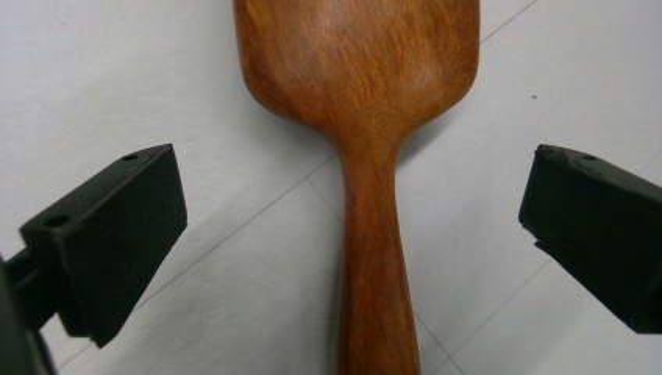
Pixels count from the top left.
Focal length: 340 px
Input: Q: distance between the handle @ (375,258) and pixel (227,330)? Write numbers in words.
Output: seven centimetres
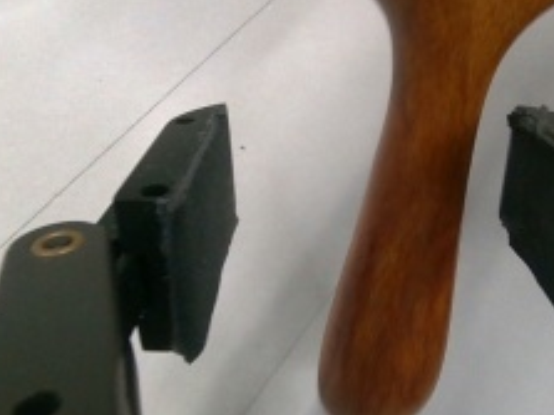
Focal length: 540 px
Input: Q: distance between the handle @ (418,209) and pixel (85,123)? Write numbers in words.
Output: fourteen centimetres
